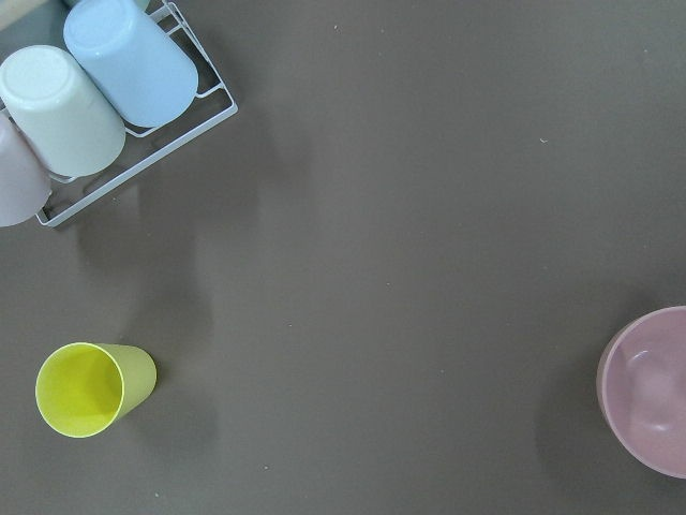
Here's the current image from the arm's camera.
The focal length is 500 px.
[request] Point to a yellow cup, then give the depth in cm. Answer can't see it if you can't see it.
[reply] (92, 388), 45 cm
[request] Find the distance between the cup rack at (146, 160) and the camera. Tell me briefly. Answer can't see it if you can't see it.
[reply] 48 cm, roughly.
